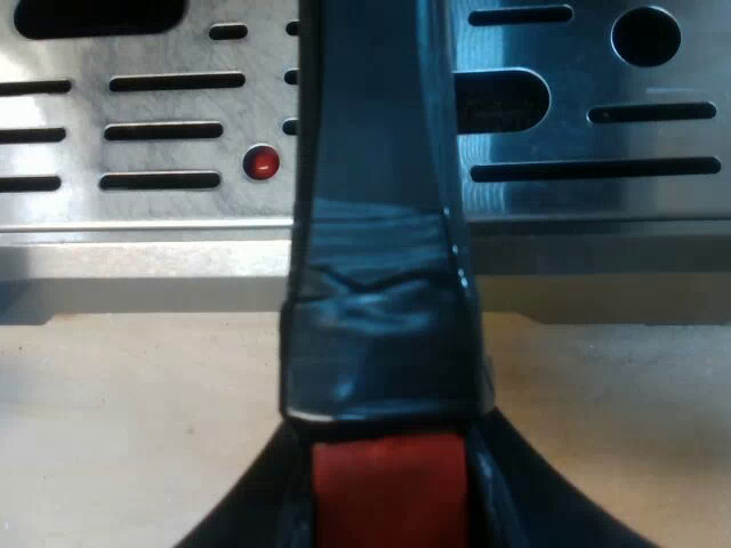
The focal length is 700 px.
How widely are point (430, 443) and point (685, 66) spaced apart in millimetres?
156

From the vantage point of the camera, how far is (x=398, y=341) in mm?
87

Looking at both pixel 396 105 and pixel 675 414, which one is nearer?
pixel 396 105

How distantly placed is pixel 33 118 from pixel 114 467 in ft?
0.400

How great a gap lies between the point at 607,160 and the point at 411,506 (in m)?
0.136

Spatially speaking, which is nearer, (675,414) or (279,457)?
(279,457)

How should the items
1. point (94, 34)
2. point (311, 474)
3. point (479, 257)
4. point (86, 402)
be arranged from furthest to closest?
point (86, 402), point (94, 34), point (479, 257), point (311, 474)

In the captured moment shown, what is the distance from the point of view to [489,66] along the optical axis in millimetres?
202

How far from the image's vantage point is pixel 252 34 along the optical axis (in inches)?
8.40

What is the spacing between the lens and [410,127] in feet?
0.306

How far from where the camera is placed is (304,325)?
0.288 feet

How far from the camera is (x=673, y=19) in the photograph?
19.8cm

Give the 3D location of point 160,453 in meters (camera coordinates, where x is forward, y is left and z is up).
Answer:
(0.250, 0.077, -0.060)

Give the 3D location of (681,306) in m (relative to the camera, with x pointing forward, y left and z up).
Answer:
(0.209, -0.091, -0.006)

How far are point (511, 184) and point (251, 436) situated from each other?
0.416 feet

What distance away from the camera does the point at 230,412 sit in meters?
0.250

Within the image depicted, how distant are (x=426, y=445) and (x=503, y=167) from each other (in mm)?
124

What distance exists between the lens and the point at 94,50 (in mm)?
219

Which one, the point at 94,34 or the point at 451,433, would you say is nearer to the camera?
the point at 451,433

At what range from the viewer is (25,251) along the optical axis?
0.209 m

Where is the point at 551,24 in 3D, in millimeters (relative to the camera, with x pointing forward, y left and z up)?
(202, -50, 75)

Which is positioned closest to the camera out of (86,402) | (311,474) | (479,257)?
(311,474)

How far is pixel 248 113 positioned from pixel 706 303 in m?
0.146
